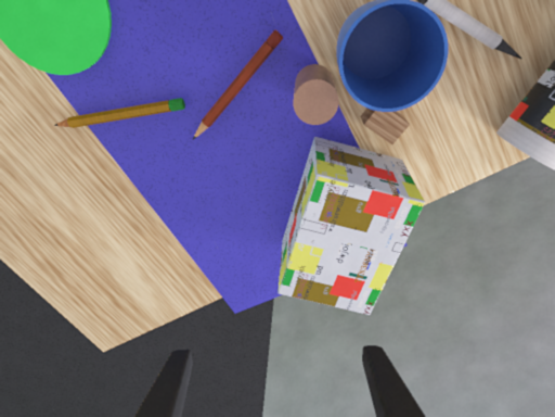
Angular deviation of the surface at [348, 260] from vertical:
90°
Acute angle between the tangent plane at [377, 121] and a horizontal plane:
1°
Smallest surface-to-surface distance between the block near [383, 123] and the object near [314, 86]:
0.03 m
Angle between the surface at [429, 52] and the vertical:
2°
